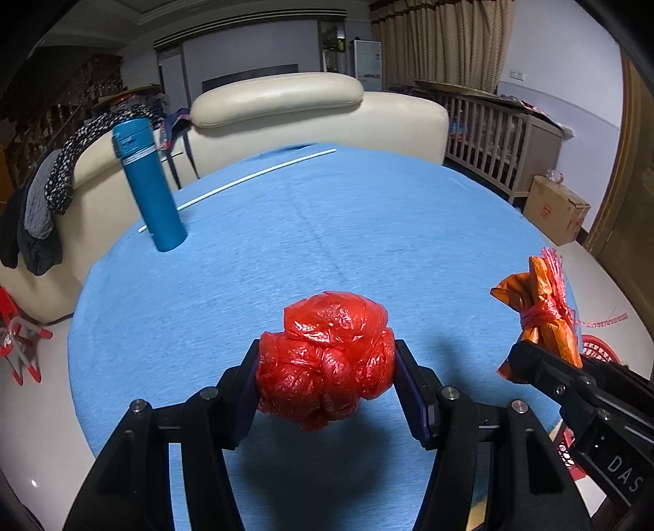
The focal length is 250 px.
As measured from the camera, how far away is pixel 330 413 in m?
0.09

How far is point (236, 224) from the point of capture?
1.273 feet

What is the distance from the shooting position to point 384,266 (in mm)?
300

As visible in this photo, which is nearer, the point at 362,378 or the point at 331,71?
the point at 362,378

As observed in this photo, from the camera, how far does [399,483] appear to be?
13.3cm

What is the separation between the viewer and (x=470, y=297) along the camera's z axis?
0.26m

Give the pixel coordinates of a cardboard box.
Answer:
[556,208]

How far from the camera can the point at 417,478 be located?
13.3 cm

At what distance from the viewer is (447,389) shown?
0.07 meters

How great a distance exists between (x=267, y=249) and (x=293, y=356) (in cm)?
25.9

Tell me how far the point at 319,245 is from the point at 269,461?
26.3cm

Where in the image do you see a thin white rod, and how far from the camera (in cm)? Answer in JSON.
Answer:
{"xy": [245, 179], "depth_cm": 53.4}

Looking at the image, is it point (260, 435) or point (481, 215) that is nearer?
point (260, 435)

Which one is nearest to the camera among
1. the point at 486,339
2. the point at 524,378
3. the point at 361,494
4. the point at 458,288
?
the point at 524,378

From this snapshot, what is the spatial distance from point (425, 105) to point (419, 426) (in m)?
0.94

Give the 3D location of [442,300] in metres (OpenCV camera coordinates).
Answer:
(0.129, 0.023, 0.255)

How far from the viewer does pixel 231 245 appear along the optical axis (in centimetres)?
34.6

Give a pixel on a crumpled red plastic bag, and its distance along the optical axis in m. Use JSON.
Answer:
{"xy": [327, 360], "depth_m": 0.093}

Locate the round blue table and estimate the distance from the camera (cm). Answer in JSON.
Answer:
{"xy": [327, 228], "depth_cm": 36.3}

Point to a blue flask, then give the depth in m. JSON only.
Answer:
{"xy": [149, 184], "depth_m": 0.281}

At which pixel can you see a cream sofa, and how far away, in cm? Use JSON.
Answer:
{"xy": [310, 110], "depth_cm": 61.0}

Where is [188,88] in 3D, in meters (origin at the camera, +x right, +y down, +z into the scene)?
(-2.295, -3.202, 2.788)

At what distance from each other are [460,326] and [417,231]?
6.62 inches
